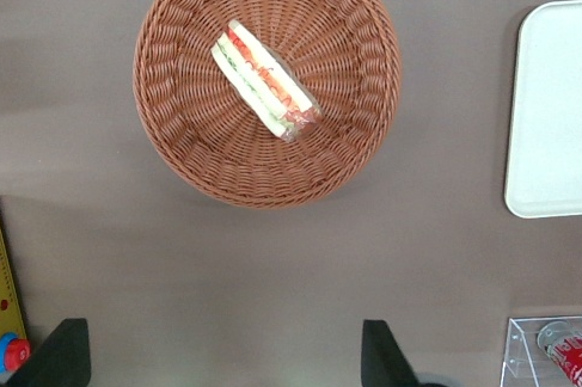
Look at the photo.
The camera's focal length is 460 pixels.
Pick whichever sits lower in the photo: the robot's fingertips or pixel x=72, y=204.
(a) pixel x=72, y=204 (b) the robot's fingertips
(b)
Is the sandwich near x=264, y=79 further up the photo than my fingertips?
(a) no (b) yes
(b)
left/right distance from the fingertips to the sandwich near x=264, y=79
1.5 centimeters right
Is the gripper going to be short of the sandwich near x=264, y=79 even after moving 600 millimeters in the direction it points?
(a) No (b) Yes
(a)
